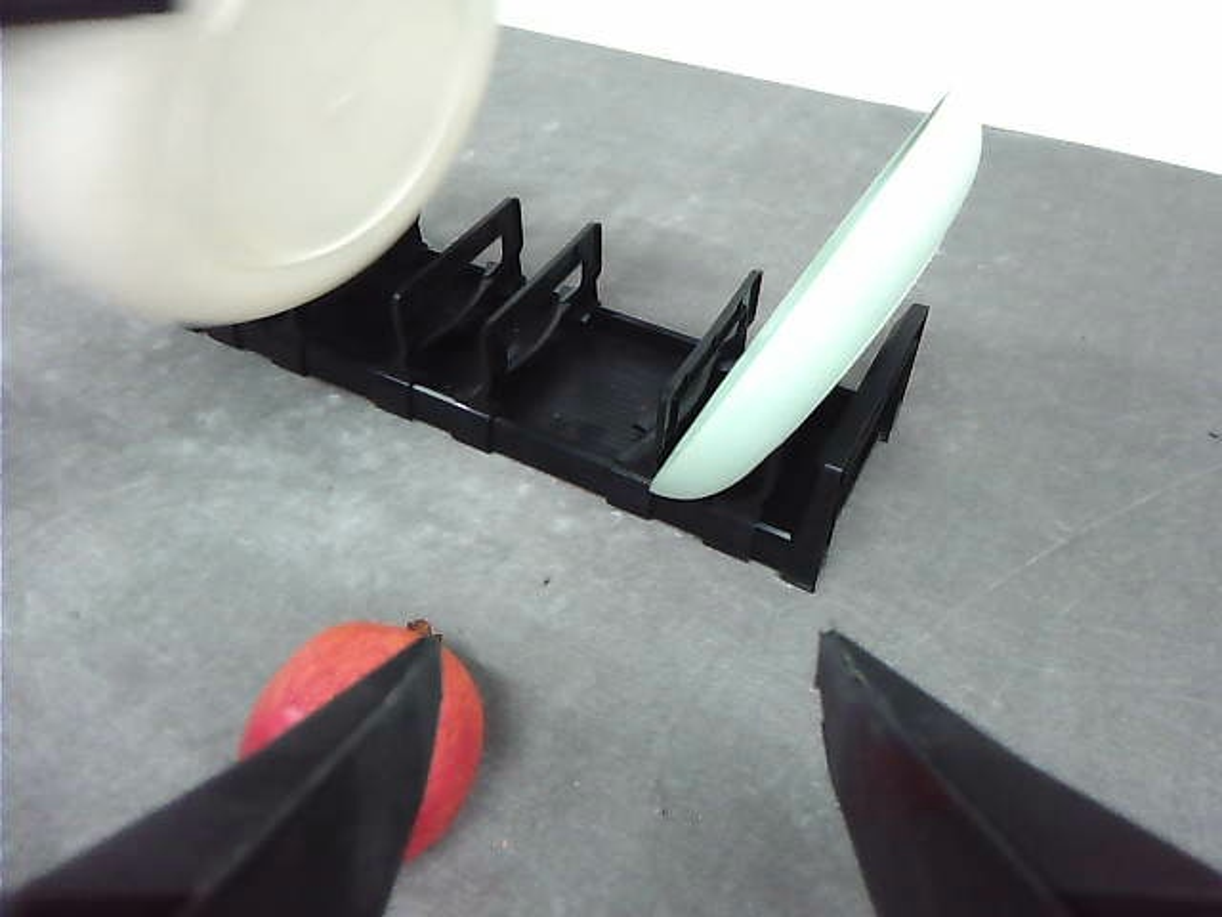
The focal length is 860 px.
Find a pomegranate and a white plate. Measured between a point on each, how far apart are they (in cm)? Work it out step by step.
Pomegranate: at (354, 648), depth: about 28.3 cm
White plate: at (863, 272), depth: about 26.8 cm
Offset across the image: about 20.2 cm
Depth offset = 28.3 - 26.8 = 1.5 cm
Straight-line distance = sqrt(offset across the image^2 + depth offset^2) = sqrt(20.2^2 + 1.5^2) = 20.3 cm
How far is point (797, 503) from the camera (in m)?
0.38
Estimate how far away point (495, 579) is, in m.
0.39
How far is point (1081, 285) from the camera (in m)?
0.53
